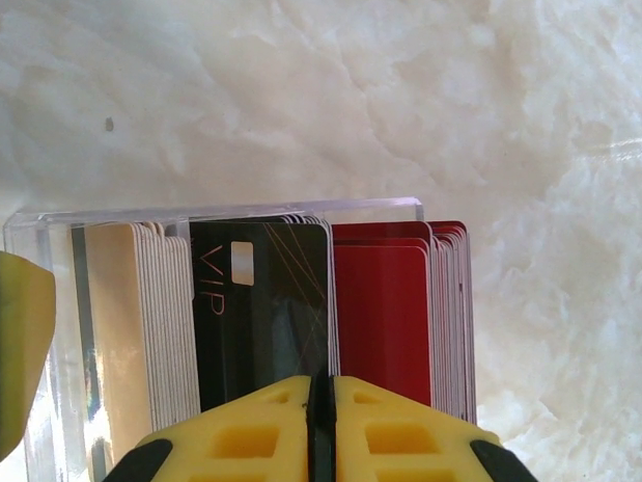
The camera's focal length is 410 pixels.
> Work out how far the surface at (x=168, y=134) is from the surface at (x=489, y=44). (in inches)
Around 6.7 inches.
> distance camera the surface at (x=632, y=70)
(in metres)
Around 0.264 metres.
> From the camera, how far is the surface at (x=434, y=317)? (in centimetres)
Around 9.8 centimetres.
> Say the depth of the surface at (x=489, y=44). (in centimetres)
Around 21.3 centimetres.
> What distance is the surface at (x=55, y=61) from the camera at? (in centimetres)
Around 13.6 centimetres.
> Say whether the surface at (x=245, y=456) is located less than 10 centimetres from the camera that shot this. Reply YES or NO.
YES.
